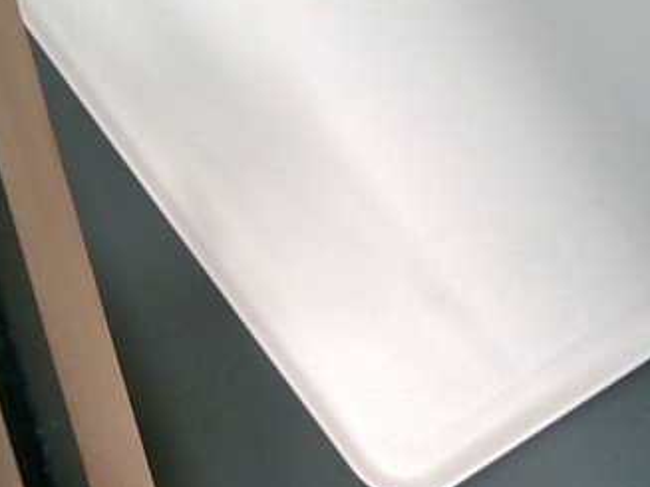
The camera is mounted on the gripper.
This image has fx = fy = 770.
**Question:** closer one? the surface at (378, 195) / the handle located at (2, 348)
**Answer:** the handle located at (2, 348)

